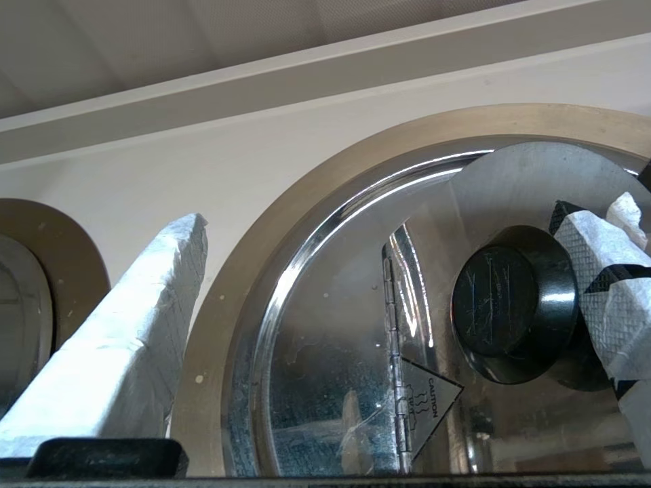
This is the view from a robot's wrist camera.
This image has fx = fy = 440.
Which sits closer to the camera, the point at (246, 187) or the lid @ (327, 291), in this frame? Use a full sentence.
When the point at (246, 187) and the lid @ (327, 291) are compared by distance to the camera, the closer is the lid @ (327, 291).
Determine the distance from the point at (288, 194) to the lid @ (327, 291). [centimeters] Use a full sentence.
distance from the point at (288, 194) to the lid @ (327, 291) is roughly 6.5 centimeters
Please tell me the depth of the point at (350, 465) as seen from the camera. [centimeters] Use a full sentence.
The camera is separated from the point at (350, 465) by 17.0 centimeters.
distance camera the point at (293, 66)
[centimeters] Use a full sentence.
In camera coordinates, the point at (293, 66) has a depth of 27.2 centimeters.
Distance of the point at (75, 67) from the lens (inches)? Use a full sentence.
The depth of the point at (75, 67) is 12.3 inches.
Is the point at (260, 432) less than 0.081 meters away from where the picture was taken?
No
